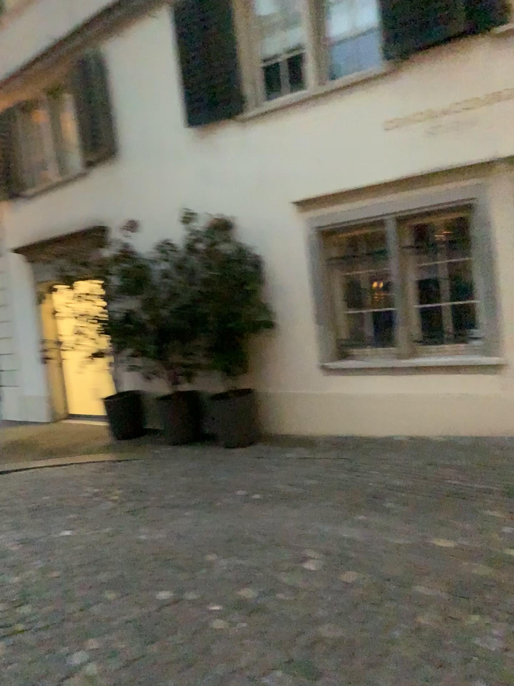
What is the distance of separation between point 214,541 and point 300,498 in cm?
81

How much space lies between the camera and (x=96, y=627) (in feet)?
8.71

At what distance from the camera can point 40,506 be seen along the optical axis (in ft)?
15.1

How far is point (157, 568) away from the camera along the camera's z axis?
3203 mm

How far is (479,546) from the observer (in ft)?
9.77

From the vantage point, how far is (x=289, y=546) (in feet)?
10.7

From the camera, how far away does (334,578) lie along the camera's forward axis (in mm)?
2822

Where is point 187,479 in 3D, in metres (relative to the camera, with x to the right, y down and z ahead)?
(-0.58, 1.22, 4.82)

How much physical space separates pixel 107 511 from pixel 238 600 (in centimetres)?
185

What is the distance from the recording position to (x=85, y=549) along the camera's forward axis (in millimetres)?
3617

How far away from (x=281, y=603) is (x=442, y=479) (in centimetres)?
187

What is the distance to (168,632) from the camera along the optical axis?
2.52 meters

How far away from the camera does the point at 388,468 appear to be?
14.7 feet

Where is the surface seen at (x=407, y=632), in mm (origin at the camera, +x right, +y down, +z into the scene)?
(614, 1206, 2309)

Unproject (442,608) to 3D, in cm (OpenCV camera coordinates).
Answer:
(80, 117, 245)
